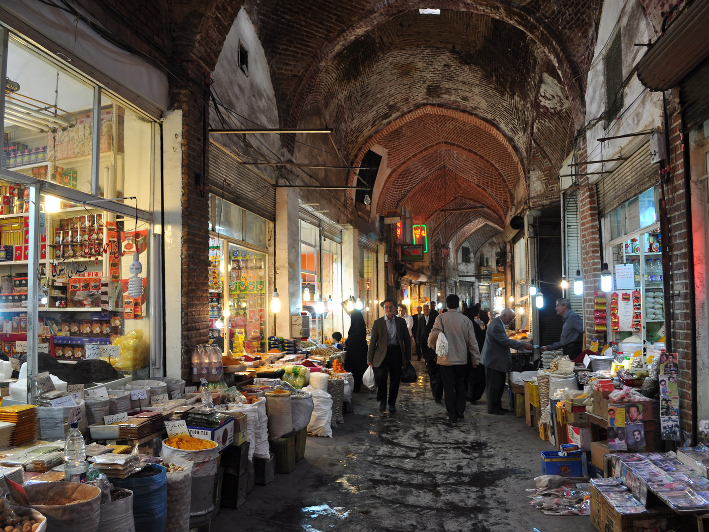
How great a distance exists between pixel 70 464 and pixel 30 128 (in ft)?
9.86

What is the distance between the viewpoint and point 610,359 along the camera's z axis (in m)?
6.78

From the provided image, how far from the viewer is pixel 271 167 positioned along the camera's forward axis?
31.7 ft

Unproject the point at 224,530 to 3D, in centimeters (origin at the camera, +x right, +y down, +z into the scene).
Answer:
(-100, 203, 401)

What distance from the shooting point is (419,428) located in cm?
733

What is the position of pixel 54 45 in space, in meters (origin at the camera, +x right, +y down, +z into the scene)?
(-2.55, -1.87, 4.42)

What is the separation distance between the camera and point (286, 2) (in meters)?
9.32

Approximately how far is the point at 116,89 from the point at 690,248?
5.64 m

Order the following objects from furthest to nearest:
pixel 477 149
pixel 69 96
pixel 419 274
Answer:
pixel 419 274
pixel 477 149
pixel 69 96

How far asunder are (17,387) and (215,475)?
1.79m

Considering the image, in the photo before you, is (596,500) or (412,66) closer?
(596,500)

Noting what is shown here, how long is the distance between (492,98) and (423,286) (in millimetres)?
18865

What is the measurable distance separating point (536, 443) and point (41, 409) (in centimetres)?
539

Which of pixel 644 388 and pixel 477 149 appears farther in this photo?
pixel 477 149

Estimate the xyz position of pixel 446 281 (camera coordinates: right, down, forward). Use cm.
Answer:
(633, 103, 3601)

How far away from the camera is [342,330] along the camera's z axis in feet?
53.6

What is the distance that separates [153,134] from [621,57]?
580cm

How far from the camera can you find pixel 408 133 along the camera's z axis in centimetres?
1782

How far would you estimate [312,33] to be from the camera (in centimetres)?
980

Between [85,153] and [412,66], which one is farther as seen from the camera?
[412,66]

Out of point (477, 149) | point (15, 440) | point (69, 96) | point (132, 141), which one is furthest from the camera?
point (477, 149)

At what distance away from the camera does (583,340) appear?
8783 mm

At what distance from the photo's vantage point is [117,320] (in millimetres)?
5898
